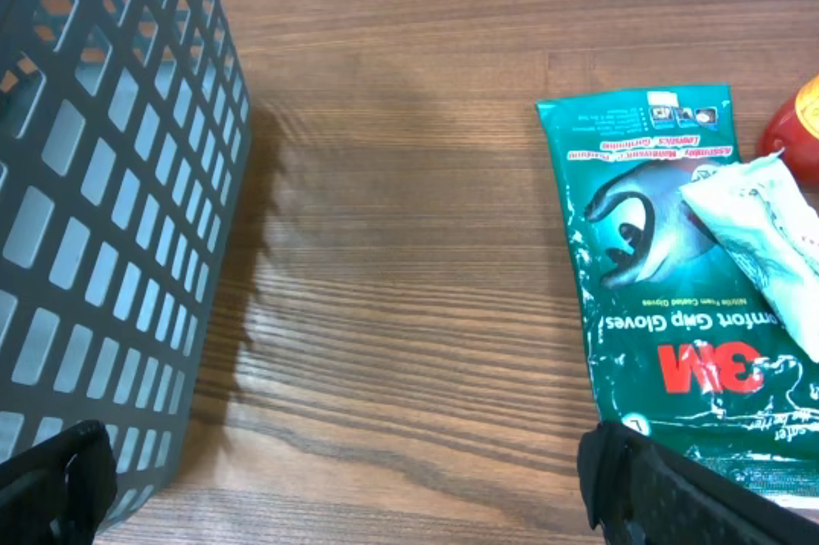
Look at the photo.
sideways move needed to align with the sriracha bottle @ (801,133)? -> Around 29.4 cm to the right.
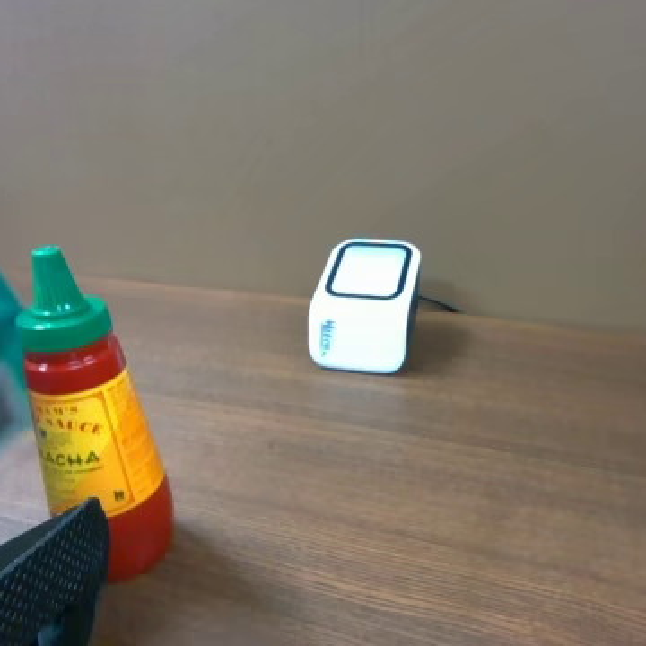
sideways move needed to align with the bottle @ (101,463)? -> Around 14.3 cm to the left.
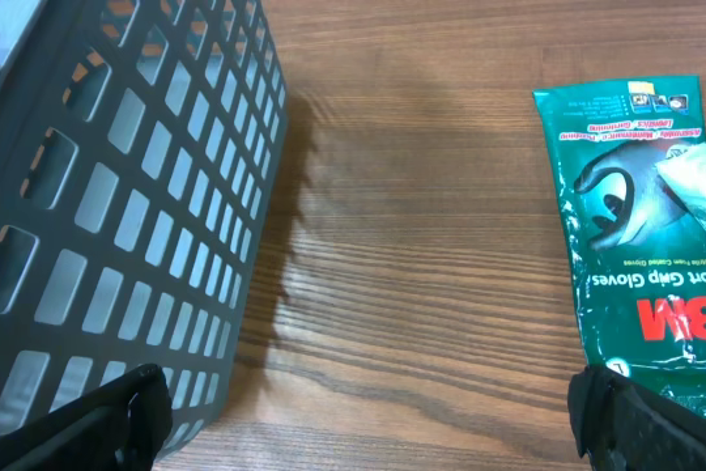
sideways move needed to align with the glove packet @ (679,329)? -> Around 21.7 cm to the right.
